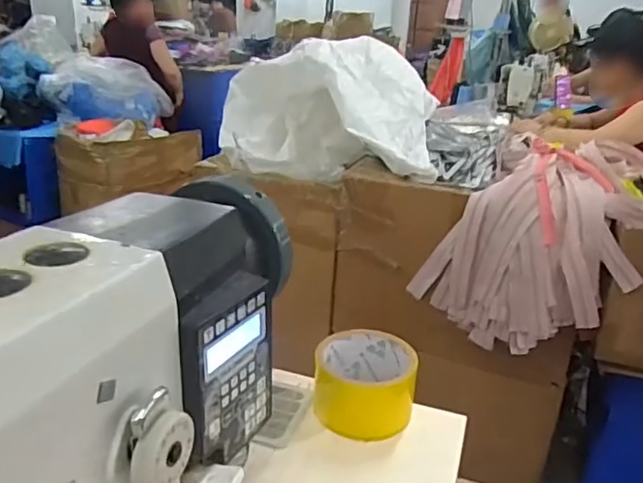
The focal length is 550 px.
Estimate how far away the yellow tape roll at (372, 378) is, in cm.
51.3
